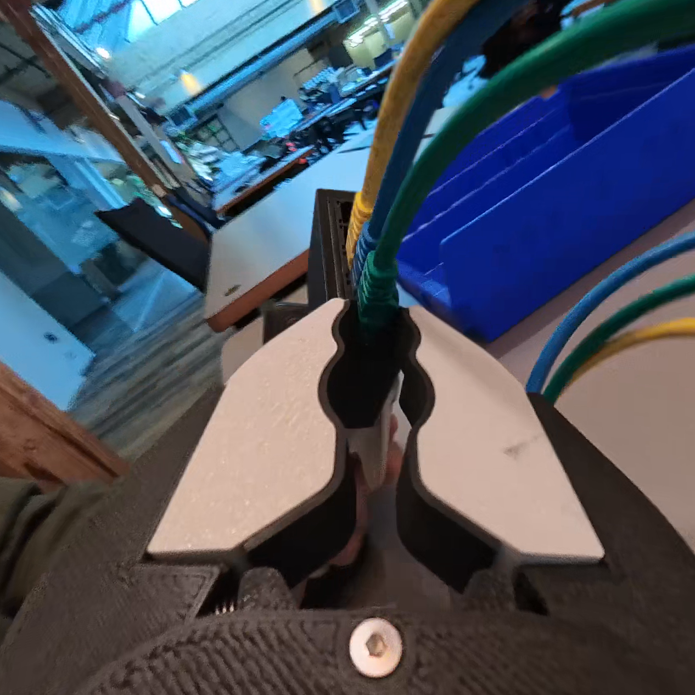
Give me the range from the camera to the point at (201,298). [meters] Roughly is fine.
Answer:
4.7m
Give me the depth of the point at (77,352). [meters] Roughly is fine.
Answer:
5.0m
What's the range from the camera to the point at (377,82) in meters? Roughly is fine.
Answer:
4.4m
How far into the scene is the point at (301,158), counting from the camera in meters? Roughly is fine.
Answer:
2.9m
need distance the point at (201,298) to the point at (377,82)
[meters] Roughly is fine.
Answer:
2.9m
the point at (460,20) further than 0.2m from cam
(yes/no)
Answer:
no
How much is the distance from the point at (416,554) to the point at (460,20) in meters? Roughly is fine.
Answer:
0.1m
